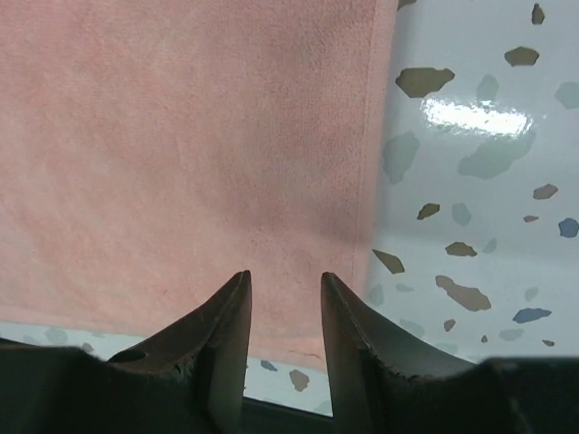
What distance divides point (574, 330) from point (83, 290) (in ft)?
0.873

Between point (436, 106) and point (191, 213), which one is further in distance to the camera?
point (191, 213)

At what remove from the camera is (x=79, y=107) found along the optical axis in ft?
0.574

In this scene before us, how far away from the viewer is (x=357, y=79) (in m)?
0.148

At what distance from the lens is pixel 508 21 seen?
0.131 m

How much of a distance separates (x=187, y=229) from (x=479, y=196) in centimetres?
13.4

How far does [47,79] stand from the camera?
170 millimetres

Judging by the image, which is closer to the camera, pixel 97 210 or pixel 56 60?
pixel 56 60

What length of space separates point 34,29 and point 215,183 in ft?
0.304

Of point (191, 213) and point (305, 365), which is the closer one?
point (191, 213)

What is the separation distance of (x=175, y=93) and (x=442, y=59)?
0.102 m

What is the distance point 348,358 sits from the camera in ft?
0.262

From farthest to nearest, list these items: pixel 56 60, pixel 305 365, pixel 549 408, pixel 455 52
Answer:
pixel 305 365 → pixel 56 60 → pixel 455 52 → pixel 549 408

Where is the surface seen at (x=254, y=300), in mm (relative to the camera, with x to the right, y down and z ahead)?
(-19, 45, 216)

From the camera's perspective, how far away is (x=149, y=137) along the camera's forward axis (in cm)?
17.6

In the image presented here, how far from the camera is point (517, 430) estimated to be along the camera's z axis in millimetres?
29

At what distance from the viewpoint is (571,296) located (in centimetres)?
17.9

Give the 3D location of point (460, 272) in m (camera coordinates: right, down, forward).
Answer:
(0.078, 0.025, 0.183)

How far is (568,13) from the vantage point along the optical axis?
127 millimetres

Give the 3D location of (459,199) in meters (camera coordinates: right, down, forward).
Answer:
(0.070, -0.007, 0.165)

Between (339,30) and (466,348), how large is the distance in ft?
0.548

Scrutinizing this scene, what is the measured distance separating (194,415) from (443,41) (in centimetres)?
13.5

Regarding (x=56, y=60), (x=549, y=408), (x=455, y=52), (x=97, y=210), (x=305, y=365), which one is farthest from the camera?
(x=305, y=365)
